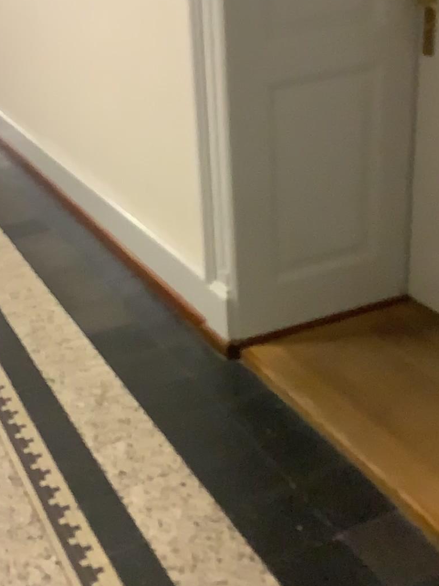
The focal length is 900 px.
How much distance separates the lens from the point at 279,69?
97.3 inches

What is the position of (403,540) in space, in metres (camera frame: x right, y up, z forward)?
(0.41, -0.55, 2.07)

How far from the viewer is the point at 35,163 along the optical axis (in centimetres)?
483

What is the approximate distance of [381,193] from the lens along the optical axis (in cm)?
283

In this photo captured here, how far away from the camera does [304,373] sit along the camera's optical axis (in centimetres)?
266

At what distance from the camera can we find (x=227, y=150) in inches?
101

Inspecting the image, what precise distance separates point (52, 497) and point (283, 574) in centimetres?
62

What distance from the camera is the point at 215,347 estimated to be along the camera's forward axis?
9.36 ft

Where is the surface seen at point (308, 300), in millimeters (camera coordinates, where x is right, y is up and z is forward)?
(279, -22, 2845)

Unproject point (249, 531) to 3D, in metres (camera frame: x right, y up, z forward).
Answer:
(0.07, -0.55, 2.12)

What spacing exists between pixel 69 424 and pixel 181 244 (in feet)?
2.71

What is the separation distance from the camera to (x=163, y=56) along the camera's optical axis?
9.50 feet

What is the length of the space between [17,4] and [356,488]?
3107 millimetres

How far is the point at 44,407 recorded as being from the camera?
2.61 meters

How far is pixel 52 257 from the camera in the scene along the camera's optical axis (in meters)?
3.59

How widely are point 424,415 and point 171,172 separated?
117cm
